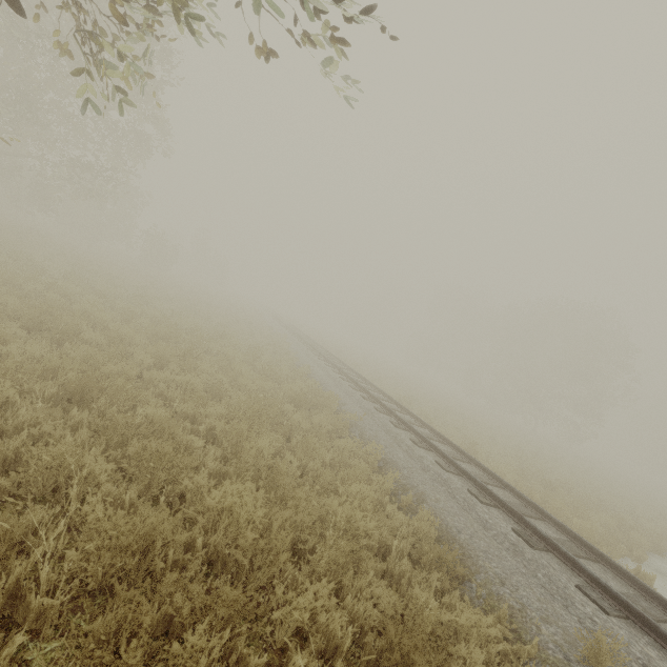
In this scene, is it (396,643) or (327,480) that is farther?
(327,480)

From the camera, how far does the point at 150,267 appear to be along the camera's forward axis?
2913cm

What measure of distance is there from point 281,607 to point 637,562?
12769 mm

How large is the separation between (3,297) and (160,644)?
26.7ft

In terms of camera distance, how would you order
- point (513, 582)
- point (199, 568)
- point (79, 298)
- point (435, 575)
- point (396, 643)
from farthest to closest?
point (79, 298) > point (513, 582) > point (435, 575) > point (199, 568) > point (396, 643)

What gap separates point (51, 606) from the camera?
242 cm

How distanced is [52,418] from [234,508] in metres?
2.74

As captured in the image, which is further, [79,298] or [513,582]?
[79,298]

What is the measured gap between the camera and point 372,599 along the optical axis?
3741 mm

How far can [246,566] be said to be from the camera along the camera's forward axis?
11.1 ft

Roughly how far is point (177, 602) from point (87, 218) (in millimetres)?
32406

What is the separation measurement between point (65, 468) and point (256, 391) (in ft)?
18.7

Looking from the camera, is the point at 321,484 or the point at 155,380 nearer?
the point at 321,484

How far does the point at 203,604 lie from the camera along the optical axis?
115 inches

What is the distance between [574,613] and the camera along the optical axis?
4686 mm

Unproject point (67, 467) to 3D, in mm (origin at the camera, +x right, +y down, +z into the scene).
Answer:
(-2824, 1429, 3589)

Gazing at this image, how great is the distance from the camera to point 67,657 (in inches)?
93.1

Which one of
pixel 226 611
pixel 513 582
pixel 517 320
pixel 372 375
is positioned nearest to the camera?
pixel 226 611

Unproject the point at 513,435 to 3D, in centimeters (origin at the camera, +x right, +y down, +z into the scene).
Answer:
(1374, 774, 2557)

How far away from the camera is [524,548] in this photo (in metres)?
5.82
